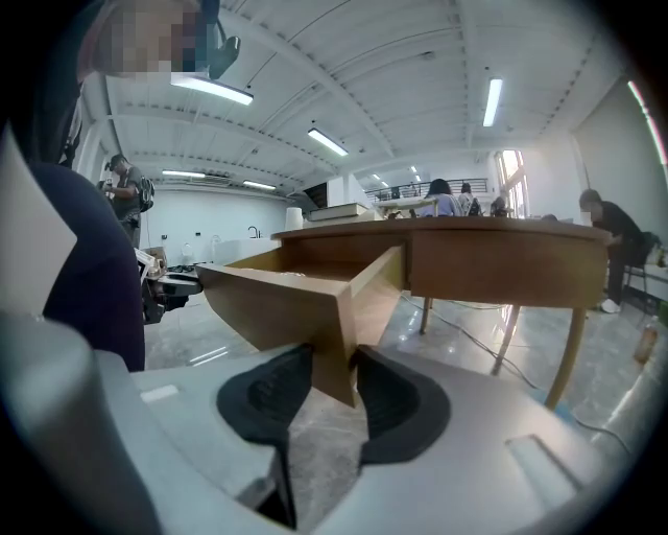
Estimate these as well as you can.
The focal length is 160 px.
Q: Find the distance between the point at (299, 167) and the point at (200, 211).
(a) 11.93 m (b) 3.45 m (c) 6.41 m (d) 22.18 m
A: b
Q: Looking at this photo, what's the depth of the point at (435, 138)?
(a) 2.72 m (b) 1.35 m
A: a
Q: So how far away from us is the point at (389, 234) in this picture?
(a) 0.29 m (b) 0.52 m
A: a
